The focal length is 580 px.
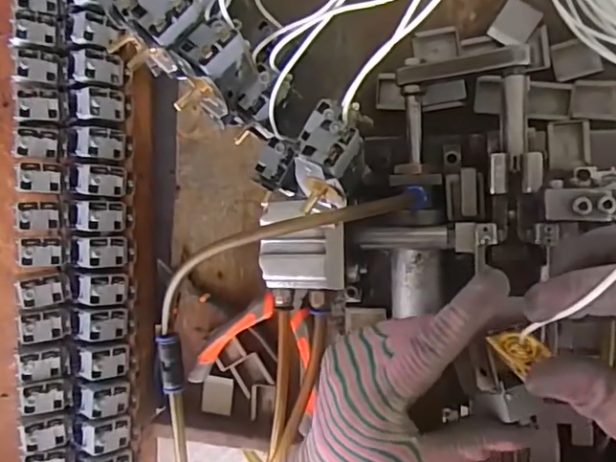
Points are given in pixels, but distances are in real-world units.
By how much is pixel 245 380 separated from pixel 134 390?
89 mm

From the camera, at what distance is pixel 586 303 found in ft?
0.786

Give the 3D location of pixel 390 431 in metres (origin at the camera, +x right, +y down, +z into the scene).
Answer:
(0.040, 0.096, 0.280)

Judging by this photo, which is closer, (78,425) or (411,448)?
(411,448)

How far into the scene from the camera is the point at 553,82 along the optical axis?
401mm

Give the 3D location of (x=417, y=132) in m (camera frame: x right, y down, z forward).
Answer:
(0.076, -0.068, 0.401)

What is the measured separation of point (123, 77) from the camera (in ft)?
1.514

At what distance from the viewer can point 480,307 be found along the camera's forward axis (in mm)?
259

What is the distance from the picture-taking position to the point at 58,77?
46.6 cm

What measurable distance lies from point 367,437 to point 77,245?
282mm

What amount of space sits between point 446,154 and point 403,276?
0.093 metres

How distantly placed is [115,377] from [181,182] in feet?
0.540

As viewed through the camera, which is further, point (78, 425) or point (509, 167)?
point (78, 425)

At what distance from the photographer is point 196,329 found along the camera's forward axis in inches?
19.18

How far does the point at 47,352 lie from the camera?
457mm

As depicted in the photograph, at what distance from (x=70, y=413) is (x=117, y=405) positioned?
40mm

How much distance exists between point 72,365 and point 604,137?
0.422m

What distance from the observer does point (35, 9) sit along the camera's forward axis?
0.455 meters

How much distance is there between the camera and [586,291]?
0.787ft

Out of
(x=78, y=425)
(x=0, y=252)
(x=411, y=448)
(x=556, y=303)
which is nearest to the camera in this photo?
(x=556, y=303)

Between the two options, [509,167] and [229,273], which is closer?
[509,167]

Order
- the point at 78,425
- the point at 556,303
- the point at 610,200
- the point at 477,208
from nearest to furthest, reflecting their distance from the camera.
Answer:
1. the point at 556,303
2. the point at 610,200
3. the point at 477,208
4. the point at 78,425

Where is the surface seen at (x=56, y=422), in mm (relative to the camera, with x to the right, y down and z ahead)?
(-197, 150, 462)
